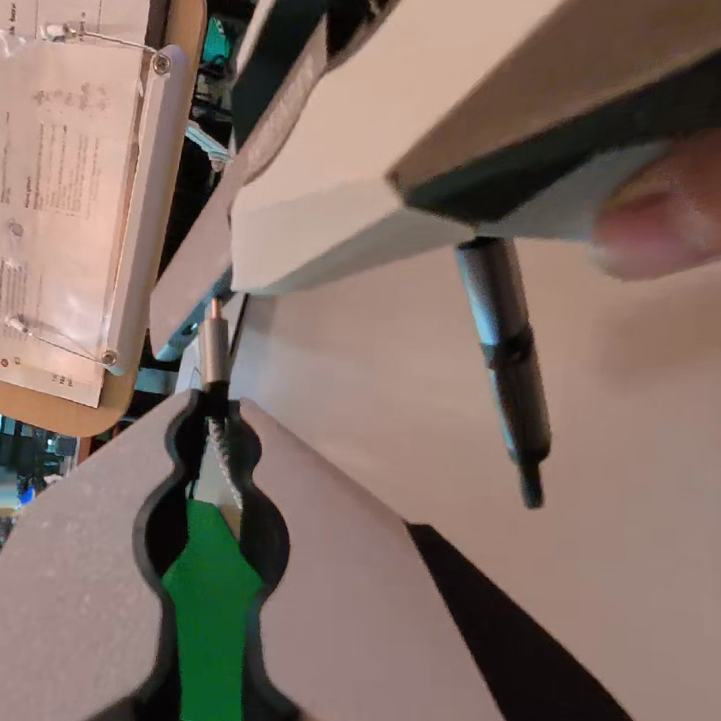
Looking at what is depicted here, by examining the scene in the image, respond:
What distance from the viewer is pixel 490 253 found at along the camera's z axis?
0.377ft

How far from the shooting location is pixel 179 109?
17.19 inches

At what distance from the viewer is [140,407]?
0.935 metres

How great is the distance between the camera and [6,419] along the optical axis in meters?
2.952

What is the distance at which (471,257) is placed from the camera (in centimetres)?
11.7

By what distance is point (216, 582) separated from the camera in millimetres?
358

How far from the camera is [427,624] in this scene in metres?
0.079

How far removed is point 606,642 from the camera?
0.184m

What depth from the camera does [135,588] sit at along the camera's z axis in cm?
7.6
